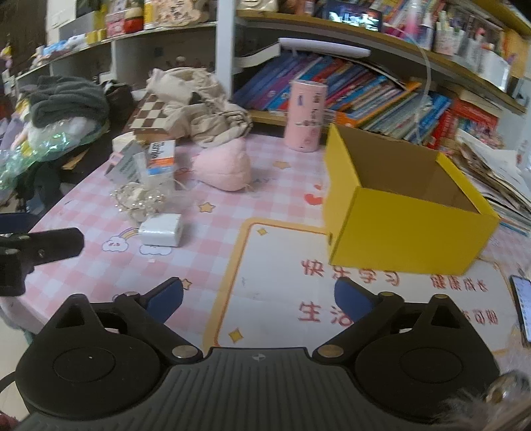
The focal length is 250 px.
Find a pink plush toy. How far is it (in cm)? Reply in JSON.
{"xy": [224, 166], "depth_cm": 37.7}
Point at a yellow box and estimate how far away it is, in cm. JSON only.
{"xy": [401, 208], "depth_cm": 23.6}
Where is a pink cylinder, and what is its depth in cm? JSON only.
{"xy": [307, 94], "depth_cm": 48.4}
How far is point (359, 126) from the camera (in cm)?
64.1
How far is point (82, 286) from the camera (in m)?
0.250
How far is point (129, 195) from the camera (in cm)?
32.3
